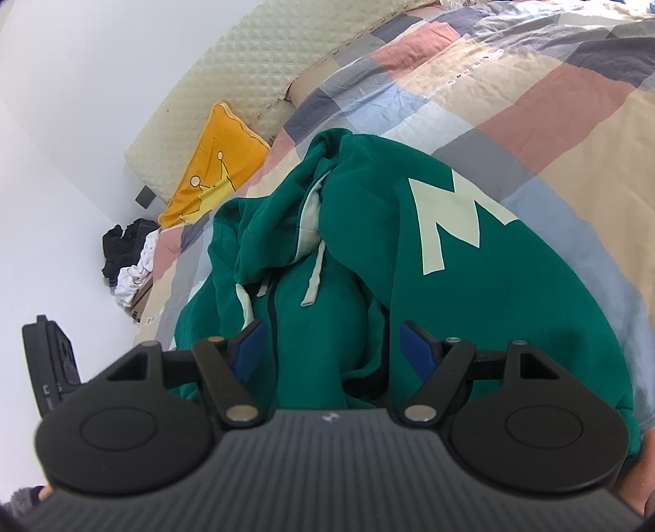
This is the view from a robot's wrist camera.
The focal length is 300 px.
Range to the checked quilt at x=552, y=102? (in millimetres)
313

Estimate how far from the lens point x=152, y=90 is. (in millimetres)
1071

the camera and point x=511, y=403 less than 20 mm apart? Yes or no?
No.

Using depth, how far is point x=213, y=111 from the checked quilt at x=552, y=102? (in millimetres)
1138

